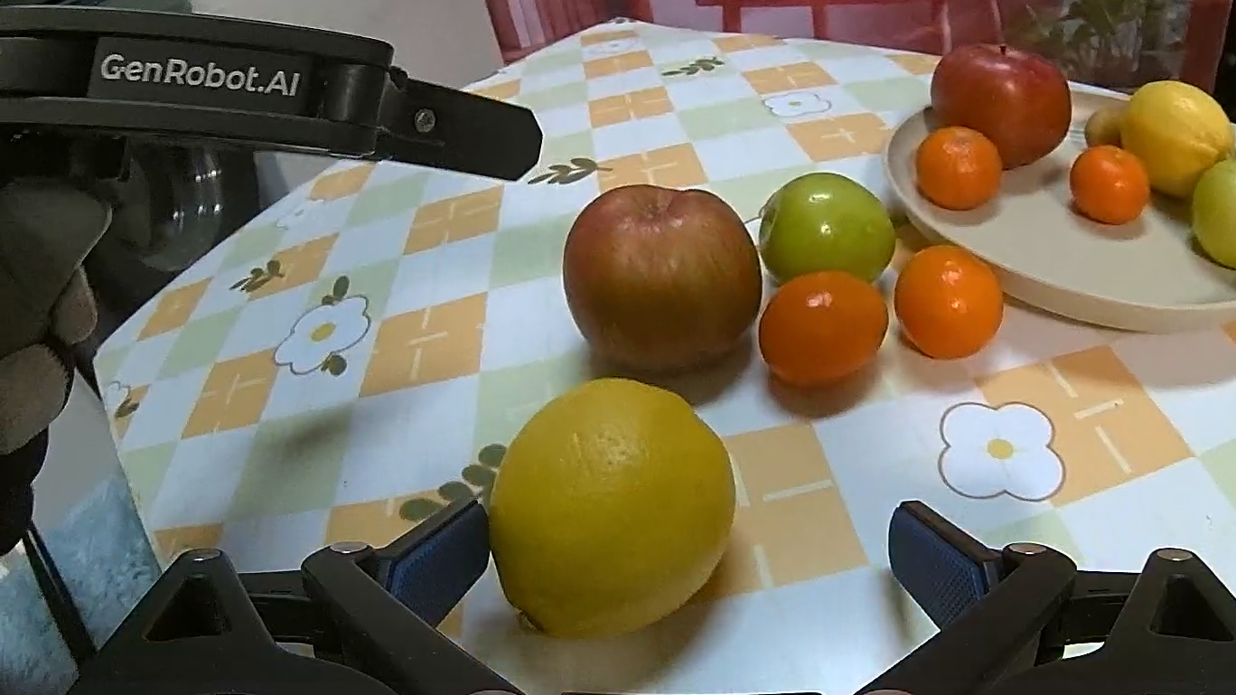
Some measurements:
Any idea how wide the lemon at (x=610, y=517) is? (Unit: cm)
~4.9 cm
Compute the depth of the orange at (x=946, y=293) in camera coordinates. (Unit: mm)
~200 mm
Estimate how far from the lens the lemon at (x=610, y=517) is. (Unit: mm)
~119 mm
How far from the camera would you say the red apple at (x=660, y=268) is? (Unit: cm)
~20.1 cm
